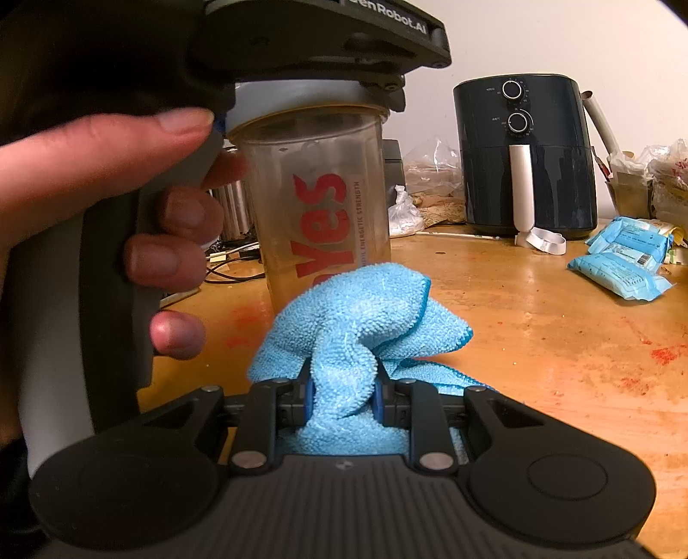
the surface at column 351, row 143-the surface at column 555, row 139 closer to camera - the surface at column 351, row 143
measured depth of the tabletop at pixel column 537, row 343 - 19.1cm
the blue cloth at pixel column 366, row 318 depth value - 10.9cm
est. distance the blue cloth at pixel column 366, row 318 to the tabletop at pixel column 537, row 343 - 15.5cm
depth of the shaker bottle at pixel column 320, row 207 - 14.6cm
